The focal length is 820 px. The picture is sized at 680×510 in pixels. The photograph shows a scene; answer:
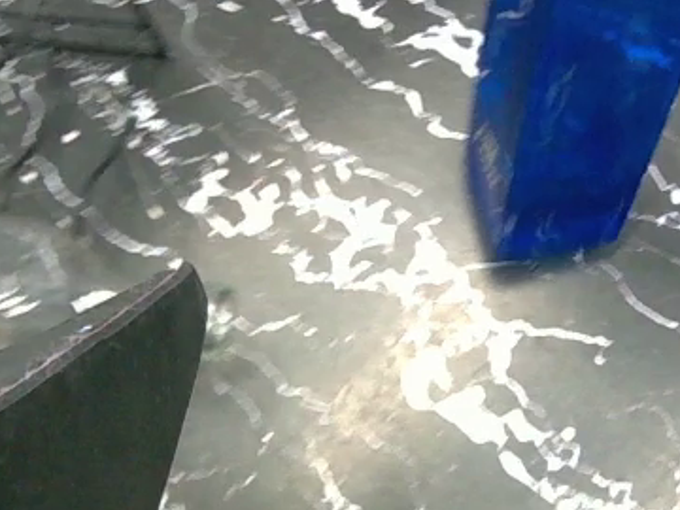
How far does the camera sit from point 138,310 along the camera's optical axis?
0.128m

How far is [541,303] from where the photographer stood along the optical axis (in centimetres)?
36.2

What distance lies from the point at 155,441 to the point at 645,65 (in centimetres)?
20.2

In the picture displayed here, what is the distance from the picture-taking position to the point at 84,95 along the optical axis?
16.56 inches

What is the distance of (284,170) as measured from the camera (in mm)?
395

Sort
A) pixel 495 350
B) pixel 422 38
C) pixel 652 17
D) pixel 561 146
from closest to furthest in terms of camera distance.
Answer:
pixel 652 17 < pixel 561 146 < pixel 495 350 < pixel 422 38

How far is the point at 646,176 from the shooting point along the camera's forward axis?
37.2cm

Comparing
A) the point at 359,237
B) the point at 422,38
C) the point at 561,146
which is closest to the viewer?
the point at 561,146

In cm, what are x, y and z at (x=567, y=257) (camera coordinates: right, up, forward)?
(10.5, -0.1, 36.6)

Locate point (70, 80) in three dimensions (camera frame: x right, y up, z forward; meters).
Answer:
(-0.132, 0.088, 0.424)

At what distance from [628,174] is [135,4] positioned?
270mm

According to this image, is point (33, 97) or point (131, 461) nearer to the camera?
point (131, 461)

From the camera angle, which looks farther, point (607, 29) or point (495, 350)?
point (495, 350)

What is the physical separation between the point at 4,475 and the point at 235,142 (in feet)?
1.051

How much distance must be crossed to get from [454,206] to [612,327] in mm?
91

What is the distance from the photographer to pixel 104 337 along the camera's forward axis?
11.7 cm

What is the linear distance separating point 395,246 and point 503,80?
4.35 inches

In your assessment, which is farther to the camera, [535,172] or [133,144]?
[133,144]

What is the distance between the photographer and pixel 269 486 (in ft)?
1.161

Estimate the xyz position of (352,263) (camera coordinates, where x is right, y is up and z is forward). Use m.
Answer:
(0.007, -0.003, 0.378)

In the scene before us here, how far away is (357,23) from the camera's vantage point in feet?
1.361

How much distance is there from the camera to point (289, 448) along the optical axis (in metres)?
0.357

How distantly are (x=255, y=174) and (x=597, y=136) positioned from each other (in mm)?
173
